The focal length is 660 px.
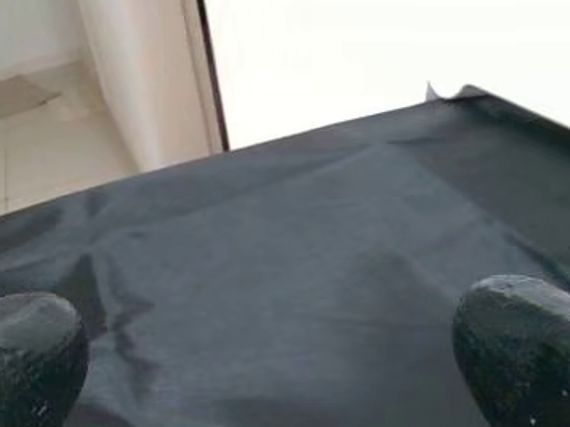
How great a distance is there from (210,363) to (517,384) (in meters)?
0.205

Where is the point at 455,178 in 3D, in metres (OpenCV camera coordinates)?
(0.102, -0.020, 0.415)

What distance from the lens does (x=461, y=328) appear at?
0.329ft

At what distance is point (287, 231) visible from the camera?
1.237 feet

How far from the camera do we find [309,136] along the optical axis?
502 millimetres

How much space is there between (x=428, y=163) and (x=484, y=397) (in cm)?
35.0

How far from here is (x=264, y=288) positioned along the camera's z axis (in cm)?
32.6

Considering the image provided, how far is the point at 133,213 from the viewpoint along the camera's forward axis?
1.403 ft

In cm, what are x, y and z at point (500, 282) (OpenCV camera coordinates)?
(3.0, 1.0, 9.5)

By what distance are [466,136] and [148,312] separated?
26.4 centimetres

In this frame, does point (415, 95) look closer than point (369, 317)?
No

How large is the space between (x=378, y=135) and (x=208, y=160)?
0.124 meters

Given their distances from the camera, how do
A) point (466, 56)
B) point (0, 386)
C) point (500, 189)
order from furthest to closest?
point (466, 56) → point (500, 189) → point (0, 386)

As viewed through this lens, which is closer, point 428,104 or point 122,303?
point 122,303

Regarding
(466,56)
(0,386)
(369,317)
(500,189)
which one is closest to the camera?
(0,386)

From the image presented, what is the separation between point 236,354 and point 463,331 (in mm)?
192

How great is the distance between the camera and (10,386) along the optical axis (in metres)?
0.069

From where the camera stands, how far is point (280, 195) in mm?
420

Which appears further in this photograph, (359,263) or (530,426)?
(359,263)

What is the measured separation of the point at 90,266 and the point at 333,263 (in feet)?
0.466

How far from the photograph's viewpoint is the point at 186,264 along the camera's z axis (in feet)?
1.175

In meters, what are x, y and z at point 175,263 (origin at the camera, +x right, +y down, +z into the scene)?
(-0.062, 0.028, 0.362)

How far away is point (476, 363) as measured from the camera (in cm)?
9.7
